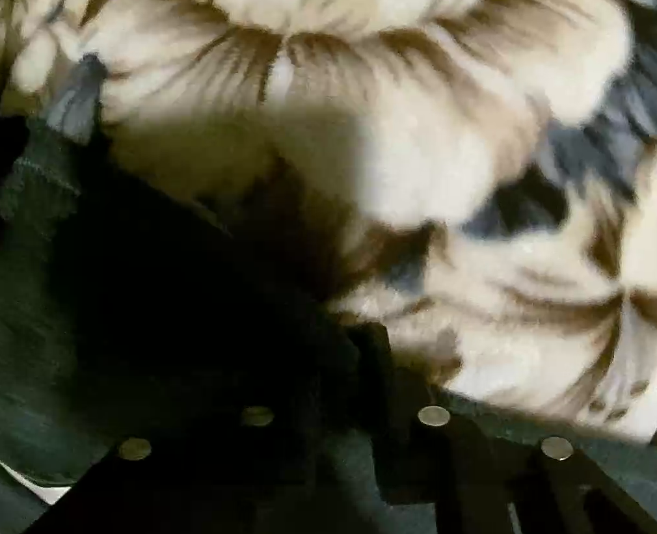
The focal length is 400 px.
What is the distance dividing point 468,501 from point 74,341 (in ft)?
0.454

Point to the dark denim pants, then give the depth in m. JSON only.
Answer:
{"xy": [120, 314], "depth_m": 0.127}

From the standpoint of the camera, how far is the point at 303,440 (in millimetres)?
80

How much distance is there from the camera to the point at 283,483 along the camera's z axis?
68 millimetres

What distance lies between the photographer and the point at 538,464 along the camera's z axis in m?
0.067

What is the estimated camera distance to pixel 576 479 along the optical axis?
0.060 m

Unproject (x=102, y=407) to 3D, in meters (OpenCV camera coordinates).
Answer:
(-0.085, 0.054, 0.127)

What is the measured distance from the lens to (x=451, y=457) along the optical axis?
70 mm

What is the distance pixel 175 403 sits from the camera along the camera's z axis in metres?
0.126

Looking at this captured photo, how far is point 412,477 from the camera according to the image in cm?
7.2

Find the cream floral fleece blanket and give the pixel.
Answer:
[413,106]

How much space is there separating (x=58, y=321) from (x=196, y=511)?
0.108 meters

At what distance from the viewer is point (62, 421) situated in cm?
12.7

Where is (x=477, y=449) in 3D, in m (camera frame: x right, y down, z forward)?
(0.029, 0.037, 0.071)
